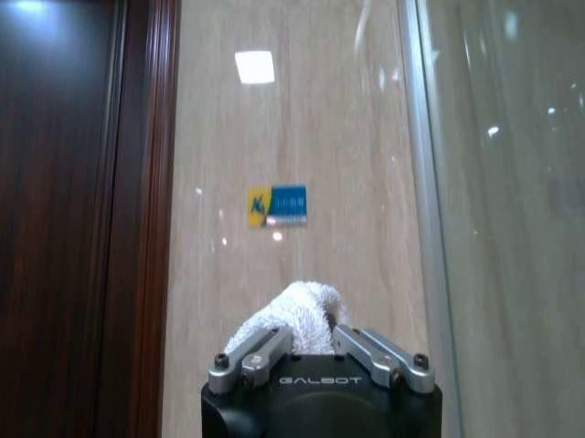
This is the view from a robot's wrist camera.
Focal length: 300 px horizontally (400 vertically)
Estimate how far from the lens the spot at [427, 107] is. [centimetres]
61.2 centimetres
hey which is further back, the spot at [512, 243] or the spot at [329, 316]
The spot at [512, 243]
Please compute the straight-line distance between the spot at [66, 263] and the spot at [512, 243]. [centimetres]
102.0 centimetres
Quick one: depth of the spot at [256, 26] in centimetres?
66.7 centimetres
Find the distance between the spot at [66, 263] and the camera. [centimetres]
67.4 centimetres
